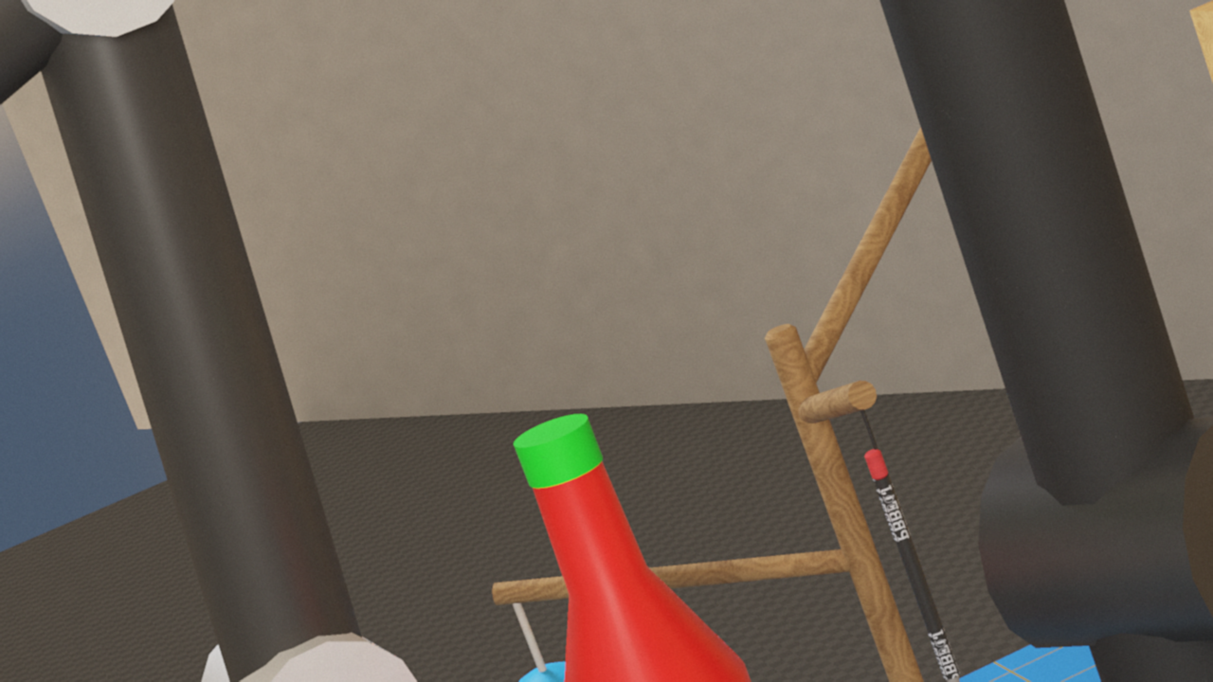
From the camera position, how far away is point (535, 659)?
143.9cm

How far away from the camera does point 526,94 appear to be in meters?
4.972

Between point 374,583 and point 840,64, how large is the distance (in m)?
1.071

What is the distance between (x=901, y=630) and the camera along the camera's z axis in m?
1.391

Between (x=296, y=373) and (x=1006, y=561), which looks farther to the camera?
(x=296, y=373)

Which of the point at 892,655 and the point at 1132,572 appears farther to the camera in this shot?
the point at 892,655

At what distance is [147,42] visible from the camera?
121.4 cm

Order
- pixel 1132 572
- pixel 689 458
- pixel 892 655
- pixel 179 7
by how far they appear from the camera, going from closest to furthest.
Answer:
1. pixel 1132 572
2. pixel 892 655
3. pixel 689 458
4. pixel 179 7

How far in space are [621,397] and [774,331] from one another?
12.384 ft

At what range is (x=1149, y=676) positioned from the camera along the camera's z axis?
3.853ft

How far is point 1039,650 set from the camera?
159.3 centimetres

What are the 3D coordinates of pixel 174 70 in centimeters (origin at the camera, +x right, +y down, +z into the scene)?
(-17.4, -10.9, 122.4)

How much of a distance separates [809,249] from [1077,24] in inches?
28.10

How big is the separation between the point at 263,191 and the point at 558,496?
179.57 inches

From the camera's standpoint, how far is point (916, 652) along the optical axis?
3.586 m

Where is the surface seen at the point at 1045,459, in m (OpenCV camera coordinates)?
(0.169, 0.046, 1.165)

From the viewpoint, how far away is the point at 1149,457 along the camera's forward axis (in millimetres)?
1151

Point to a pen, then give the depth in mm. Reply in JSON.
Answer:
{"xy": [913, 565], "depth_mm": 1298}
